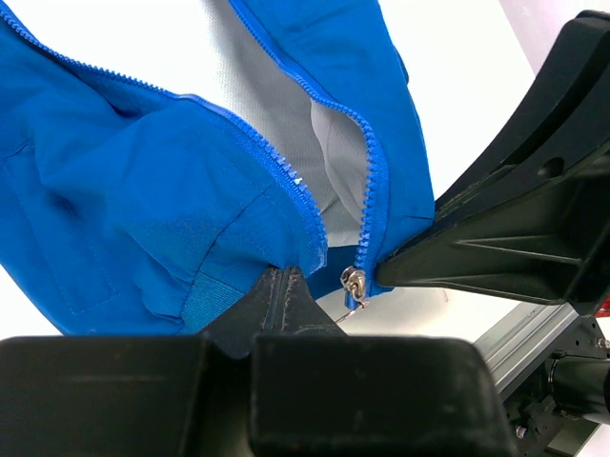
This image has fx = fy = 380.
<question>Taking depth into account, what's the distance between point (126, 281) and point (515, 90)? (in inches) No need to be exact.</question>
<answer>20 in</answer>
<question>Taking depth into account, what's the distance between point (256, 237) and point (562, 105)? (in inches) No need to be exact.</question>
<answer>5 in</answer>
<question>Taking depth into account, what's the distance between point (543, 50) and point (83, 312)? (in inches) No need to be exact.</question>
<answer>26 in</answer>
